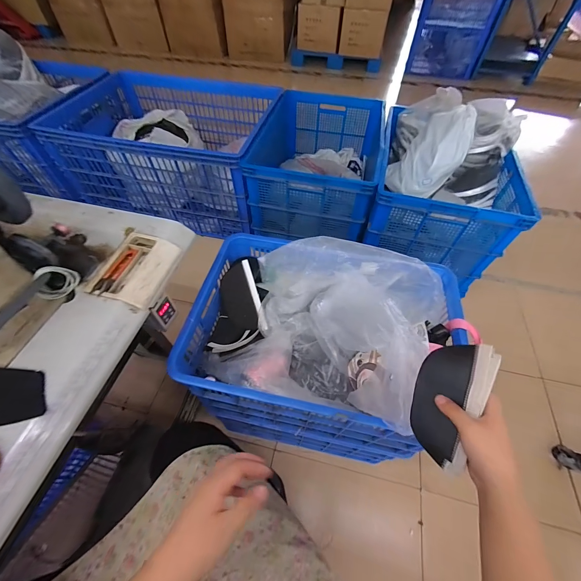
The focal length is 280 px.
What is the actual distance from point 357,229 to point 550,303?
4.004 feet

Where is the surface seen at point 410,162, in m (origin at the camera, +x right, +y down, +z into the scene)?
(0.529, -0.562, 1.215)

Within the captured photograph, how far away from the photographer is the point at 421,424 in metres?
0.410

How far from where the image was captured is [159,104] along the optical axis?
1744mm

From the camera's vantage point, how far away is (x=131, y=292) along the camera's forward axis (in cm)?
47.6

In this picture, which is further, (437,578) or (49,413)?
(437,578)

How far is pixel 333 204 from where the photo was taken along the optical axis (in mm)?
1214

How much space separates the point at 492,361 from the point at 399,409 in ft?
0.592

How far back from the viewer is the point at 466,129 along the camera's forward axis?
3.639 ft

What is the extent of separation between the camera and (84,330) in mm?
431

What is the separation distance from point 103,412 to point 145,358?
21.7cm

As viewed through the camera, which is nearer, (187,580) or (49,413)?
(187,580)

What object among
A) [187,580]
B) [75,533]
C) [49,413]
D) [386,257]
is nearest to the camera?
[187,580]

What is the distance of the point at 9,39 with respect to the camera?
5.287ft

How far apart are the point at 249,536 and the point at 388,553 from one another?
74.8cm

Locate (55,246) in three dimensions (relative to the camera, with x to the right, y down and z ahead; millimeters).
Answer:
(-421, -79, 495)

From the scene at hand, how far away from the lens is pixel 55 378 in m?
0.383

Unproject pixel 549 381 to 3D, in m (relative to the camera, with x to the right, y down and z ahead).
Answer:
(1.397, 0.492, 1.487)

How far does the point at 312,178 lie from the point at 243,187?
0.316 m

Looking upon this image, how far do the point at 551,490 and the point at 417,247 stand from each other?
3.193 ft

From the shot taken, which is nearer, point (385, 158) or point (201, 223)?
point (385, 158)

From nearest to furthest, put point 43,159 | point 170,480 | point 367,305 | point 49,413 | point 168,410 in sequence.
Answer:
point 49,413, point 170,480, point 367,305, point 168,410, point 43,159

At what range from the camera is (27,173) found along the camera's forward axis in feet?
5.001
